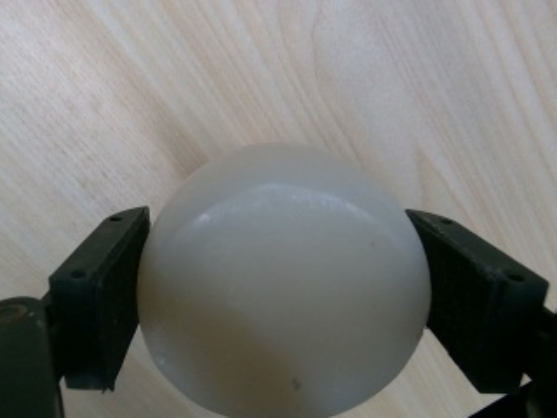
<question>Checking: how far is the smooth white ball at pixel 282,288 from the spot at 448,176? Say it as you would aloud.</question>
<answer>eleven centimetres</answer>
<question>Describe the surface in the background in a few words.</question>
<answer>A pale surface with wood grain.</answer>
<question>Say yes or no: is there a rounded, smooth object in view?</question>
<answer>Yes, there is a rounded, smooth object in view.</answer>
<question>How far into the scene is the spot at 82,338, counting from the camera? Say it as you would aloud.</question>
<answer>six centimetres</answer>
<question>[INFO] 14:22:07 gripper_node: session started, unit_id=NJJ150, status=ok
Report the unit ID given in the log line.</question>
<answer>The unit ID in the log line is NJJ150.</answer>
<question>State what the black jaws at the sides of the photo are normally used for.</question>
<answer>They are normally used for gripping and holding objects.</answer>
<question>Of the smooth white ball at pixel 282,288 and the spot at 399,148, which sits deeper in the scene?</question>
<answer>the spot at 399,148</answer>
